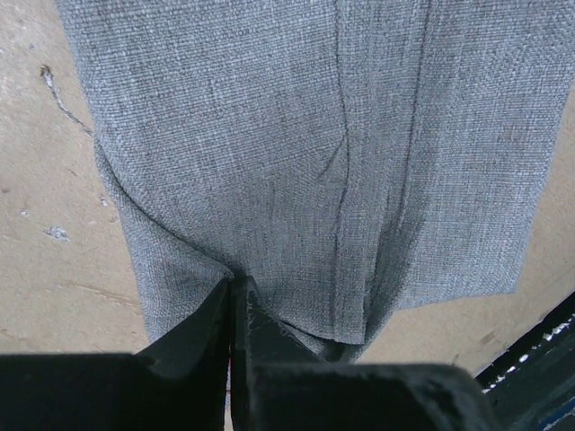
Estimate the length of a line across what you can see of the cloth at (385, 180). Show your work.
True span ≈ 15.8 cm
Endpoints: (102, 180), (544, 180)
Apparent span = 544 - 102 = 442 px
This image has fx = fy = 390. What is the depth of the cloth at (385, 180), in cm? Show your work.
Distance = focal length * true span / apparent span = 390 * 15.8 / 442 = 13.9 cm
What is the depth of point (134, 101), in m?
0.11
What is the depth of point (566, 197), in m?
0.16
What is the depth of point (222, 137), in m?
0.12
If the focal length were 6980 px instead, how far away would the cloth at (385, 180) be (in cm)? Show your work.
Distance = focal length * true span / apparent span = 6980 * 15.8 / 442 = 249.5 cm
